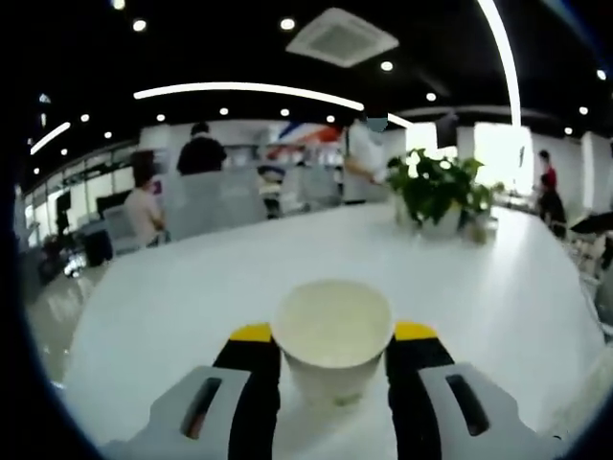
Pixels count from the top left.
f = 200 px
In camera coordinates, point (x=434, y=80) has a depth of 2602mm.
From where the picture was taken, the broad white table at (x=192, y=287) is about 354mm away.
Between point (x=498, y=186) and the potted green plant at (x=436, y=187), the lens is nearest to the potted green plant at (x=436, y=187).
The distance separating the potted green plant at (x=436, y=187) and point (x=191, y=230) is roughly 914mm.
From the camera's viewpoint, the farther of point (x=413, y=310) and point (x=261, y=156) is point (x=261, y=156).
The range from the camera to point (x=191, y=230) is 711mm.
